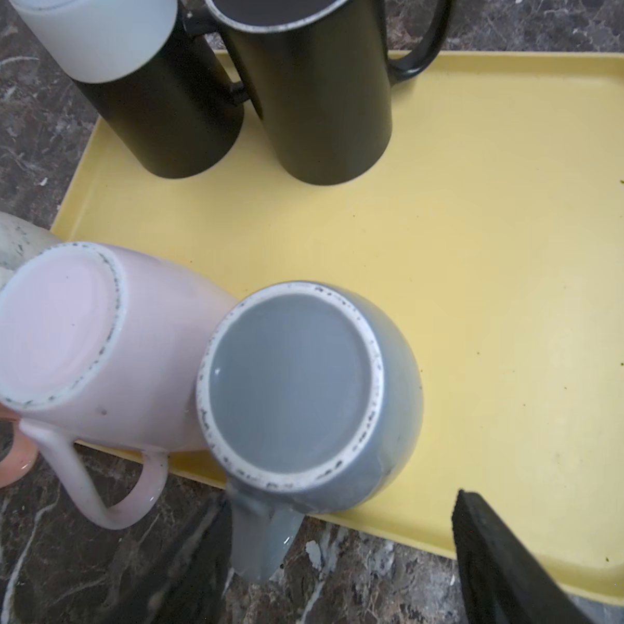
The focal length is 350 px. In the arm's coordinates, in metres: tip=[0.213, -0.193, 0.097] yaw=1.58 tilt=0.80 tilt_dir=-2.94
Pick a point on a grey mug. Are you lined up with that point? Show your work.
Grey mug: at (298, 388)
Spot straight below the gripper: (341, 514)
Gap right in the image ≈ -0.010 m
Gap up in the image ≈ 0.030 m
Image right, in the arm's axes = (cos(yaw), sin(yaw)) = (cos(1.58), sin(1.58)) = (-0.009, 1.000)
Image up, in the arm's axes = (-sin(yaw), cos(yaw)) = (-1.000, -0.009)
Move = gap right * image right + gap up * image up = -0.010 * (-0.009, 1.000) + 0.030 * (-1.000, -0.009) = (-0.030, -0.010) m
Target = tip + move = (0.213, -0.193) + (-0.030, -0.010) = (0.183, -0.203) m
Distance to move = sqrt((-0.030)^2 + (-0.010)^2) = 0.032 m
Lined up (within 0.02 m)? 0.032 >= 0.02, so no
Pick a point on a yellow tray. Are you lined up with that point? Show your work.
Yellow tray: at (553, 271)
Spot straight below the gripper: (341, 514)
Gap right in the image ≈ 0.102 m
Gap up in the image ≈ 0.097 m
Image right, in the arm's axes = (cos(yaw), sin(yaw)) = (cos(1.58), sin(1.58)) = (-0.009, 1.000)
Image up, in the arm's axes = (-sin(yaw), cos(yaw)) = (-1.000, -0.009)
Move = gap right * image right + gap up * image up = 0.102 * (-0.009, 1.000) + 0.097 * (-1.000, -0.009) = (-0.098, 0.101) m
Target = tip + move = (0.213, -0.193) + (-0.098, 0.101) = (0.115, -0.092) m
Distance to move = sqrt((-0.098)^2 + 0.101^2) = 0.141 m
Lined up (within 0.02 m)? 0.141 >= 0.02, so no
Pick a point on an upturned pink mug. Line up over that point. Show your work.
Upturned pink mug: at (66, 334)
Spot straight below the gripper: (341, 514)
Gap right in the image ≈ -0.083 m
Gap up in the image ≈ 0.048 m
Image right, in the arm's axes = (cos(yaw), sin(yaw)) = (cos(1.58), sin(1.58)) = (-0.009, 1.000)
Image up, in the arm's axes = (-sin(yaw), cos(yaw)) = (-1.000, -0.009)
Move = gap right * image right + gap up * image up = -0.083 * (-0.009, 1.000) + 0.048 * (-1.000, -0.009) = (-0.047, -0.083) m
Target = tip + move = (0.213, -0.193) + (-0.047, -0.083) = (0.166, -0.276) m
Distance to move = sqrt((-0.047)^2 + (-0.083)^2) = 0.095 m
Lined up before the move (within 0.02 m)? 0.095 >= 0.02, so no
